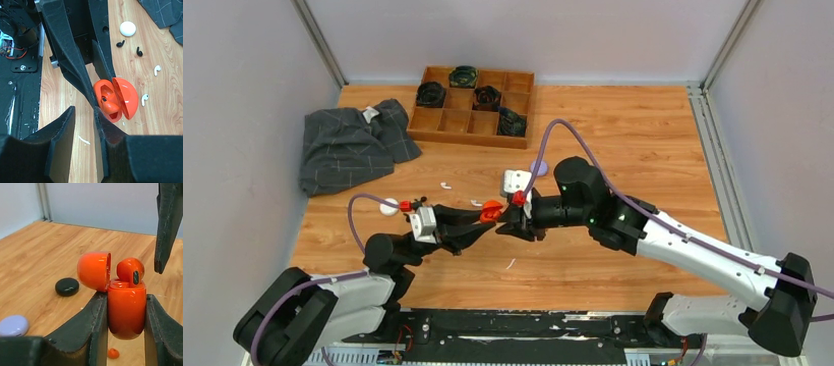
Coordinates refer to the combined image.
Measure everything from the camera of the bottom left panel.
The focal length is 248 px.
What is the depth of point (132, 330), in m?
0.122
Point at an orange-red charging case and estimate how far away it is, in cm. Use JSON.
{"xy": [127, 315], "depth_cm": 11.9}
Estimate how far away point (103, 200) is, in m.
0.871
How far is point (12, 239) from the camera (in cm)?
75.2
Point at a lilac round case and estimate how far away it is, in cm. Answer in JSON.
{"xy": [12, 325], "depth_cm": 39.9}
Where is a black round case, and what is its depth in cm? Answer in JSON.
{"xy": [67, 286], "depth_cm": 49.8}
